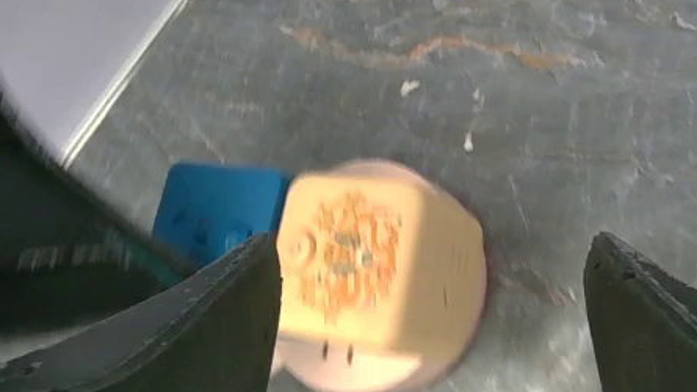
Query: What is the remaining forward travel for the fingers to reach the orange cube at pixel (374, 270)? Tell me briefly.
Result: I'd say 3.1cm.
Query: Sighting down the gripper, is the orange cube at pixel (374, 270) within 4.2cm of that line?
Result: No
